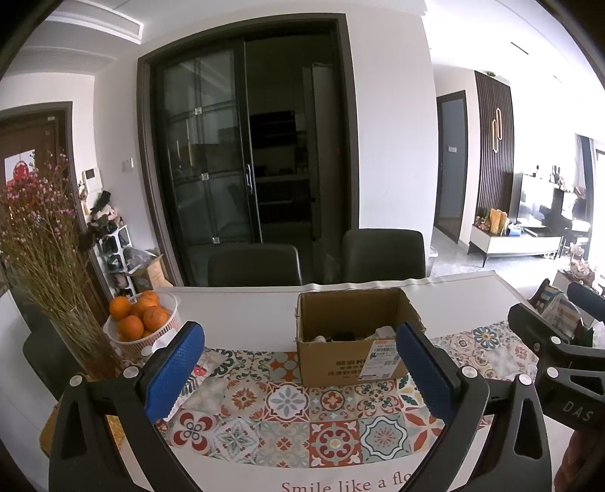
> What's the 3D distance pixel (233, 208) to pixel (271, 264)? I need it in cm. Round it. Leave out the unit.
99
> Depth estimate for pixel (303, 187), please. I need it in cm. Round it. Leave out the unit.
334
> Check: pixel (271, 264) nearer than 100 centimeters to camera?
yes
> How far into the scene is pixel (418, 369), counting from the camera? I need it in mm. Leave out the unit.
84
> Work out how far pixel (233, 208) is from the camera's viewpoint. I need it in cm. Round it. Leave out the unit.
168
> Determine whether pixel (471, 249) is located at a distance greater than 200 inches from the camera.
no
